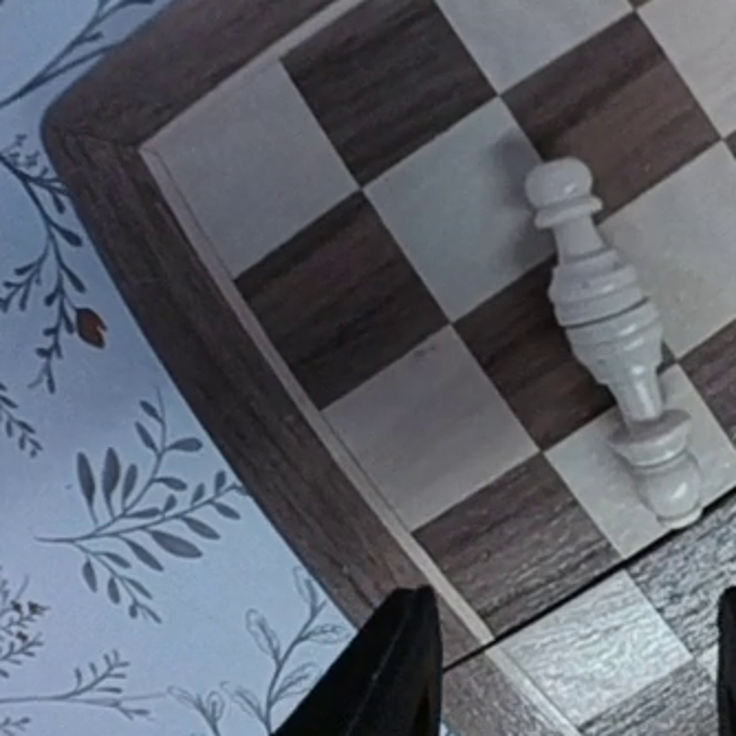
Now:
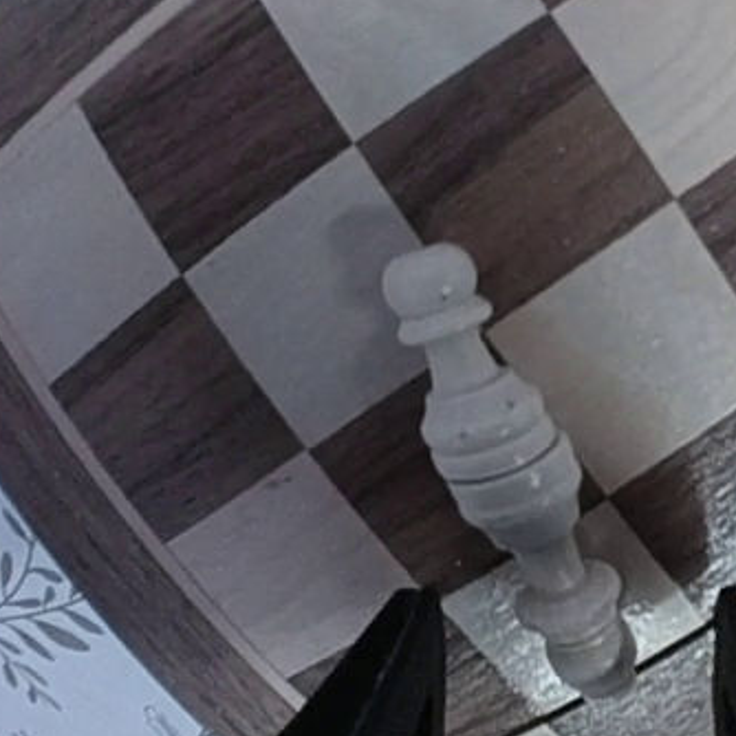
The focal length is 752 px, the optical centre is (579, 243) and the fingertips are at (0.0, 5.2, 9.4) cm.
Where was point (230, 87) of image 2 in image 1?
[407, 52]
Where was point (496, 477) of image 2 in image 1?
[604, 319]
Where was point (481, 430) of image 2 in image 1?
[594, 285]
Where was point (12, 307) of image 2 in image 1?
[205, 217]
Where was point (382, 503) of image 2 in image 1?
[506, 367]
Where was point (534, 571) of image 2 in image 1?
[627, 402]
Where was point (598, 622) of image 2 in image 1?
[673, 448]
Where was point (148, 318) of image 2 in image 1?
[329, 222]
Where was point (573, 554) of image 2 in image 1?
[656, 391]
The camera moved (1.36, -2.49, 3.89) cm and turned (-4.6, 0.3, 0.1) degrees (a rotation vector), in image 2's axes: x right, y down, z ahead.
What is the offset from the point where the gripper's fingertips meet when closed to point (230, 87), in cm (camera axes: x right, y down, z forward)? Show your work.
In image 1: (407, 52)
Lens distortion: too large to triangulate
Estimated depth ≈ 9.1 cm
Right of the camera ≈ -4.6 cm
Down from the camera ≈ -2.1 cm
From the fingertips = (right, down, depth) - fingertips = (-4.6, -2.1, 9.1) - (0.0, 5.2, 9.4) = (-4.6, -7.3, -0.3) cm
Would the fingertips close on that exact spot? no
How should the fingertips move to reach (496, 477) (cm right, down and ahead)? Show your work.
In image 1: (604, 319)
Lens distortion: small
Without the rotation = (604, 319) rotated by (4.6, -0.3, -0.1) degrees = (600, 258)
Disparity in y = 258 - 477 = -219 px
Pixels from centre = 258 - 243 = 15 px
Depth = (focal length · move down - pixels from centre · move ahead) / disparity = (752 · (-2.49) - 15 · 3.89) / (-219) = (-1872.48 - 58.35) / (-219) = -1930.83 / (-219) = 8.8 cm
Right of the camera = (x - centre x) · depth / focal length = (496 - 579) · 8.8 / 752 = -1.0 cm
Down from the camera = (y - centre y) · depth / focal length = (477 - 243) · 8.8 / 752 = 2.7 cm
From the fingertips = (right, down, depth) - fingertips = (-1.0, 2.7, 8.8) - (0.0, 5.2, 9.4) = (-1.0, -2.5, -0.6) cm
Would the fingertips close on that exact spot? no
